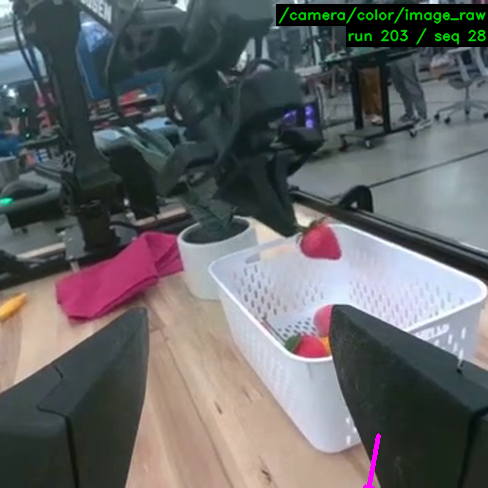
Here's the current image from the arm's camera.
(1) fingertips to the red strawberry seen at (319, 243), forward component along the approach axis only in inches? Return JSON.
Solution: {"value_in": 10.0}
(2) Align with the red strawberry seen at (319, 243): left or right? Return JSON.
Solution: {"value": "right"}
